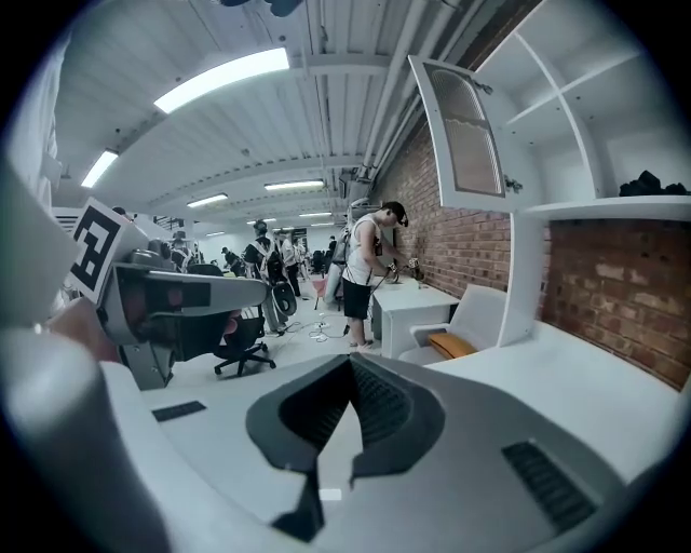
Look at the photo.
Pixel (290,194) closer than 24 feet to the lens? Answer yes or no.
Yes
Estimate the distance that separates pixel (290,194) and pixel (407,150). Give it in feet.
10.3
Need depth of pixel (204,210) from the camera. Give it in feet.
11.3
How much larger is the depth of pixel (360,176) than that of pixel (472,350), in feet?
6.8
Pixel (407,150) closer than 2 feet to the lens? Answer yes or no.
No
